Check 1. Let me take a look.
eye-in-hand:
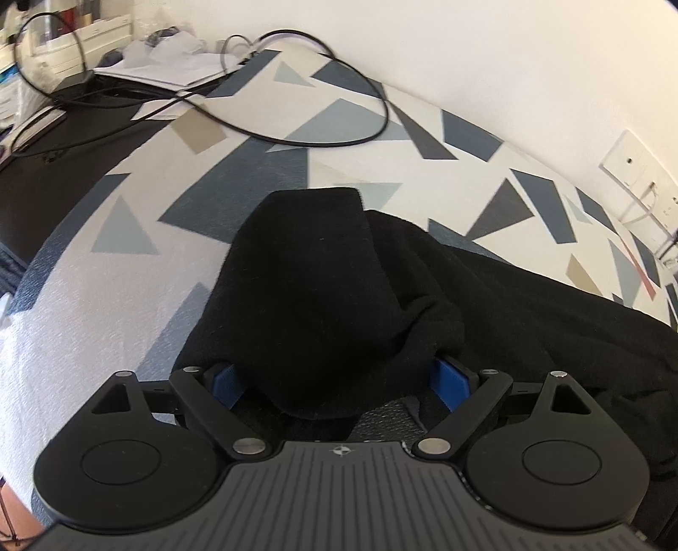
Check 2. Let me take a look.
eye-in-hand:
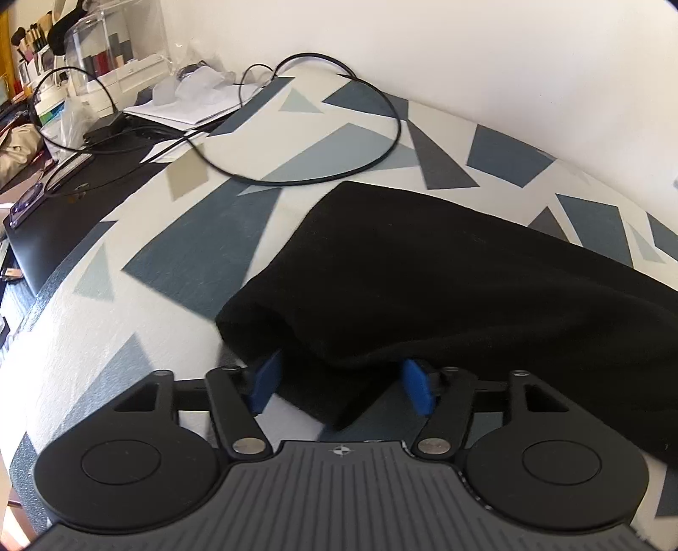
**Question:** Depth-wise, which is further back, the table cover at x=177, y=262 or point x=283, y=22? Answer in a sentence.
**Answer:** Comparing point x=283, y=22 and the table cover at x=177, y=262, the more distant object is point x=283, y=22.

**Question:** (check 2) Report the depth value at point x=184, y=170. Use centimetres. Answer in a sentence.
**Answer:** The scene depth at point x=184, y=170 is 28.2 cm.

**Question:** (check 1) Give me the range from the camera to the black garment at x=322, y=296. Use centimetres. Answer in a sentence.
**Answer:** From where the picture was taken, the black garment at x=322, y=296 is about 14.5 cm away.

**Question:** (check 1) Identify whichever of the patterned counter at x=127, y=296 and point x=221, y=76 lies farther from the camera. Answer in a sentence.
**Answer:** Seen from the camera, of the patterned counter at x=127, y=296 and point x=221, y=76 the further one is point x=221, y=76.

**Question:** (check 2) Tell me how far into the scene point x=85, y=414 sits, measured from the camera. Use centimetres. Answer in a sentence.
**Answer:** Seen from the camera, point x=85, y=414 lies at a depth of 14.2 cm.

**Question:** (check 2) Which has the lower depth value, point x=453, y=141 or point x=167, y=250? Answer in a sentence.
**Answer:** Measured from the camera, the closer of point x=453, y=141 and point x=167, y=250 is point x=167, y=250.

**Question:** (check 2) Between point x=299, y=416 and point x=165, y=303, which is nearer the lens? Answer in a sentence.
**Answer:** Depth-wise, of point x=165, y=303 and point x=299, y=416, the nearer is point x=299, y=416.

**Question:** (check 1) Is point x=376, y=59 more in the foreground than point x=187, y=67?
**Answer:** no

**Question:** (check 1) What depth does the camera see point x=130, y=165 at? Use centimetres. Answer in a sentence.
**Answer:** The scene depth at point x=130, y=165 is 21.6 cm.

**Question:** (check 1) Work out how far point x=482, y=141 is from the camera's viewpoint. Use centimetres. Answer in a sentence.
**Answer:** The depth of point x=482, y=141 is 38.4 cm.

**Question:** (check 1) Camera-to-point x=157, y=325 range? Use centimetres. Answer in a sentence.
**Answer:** The depth of point x=157, y=325 is 15.9 cm.

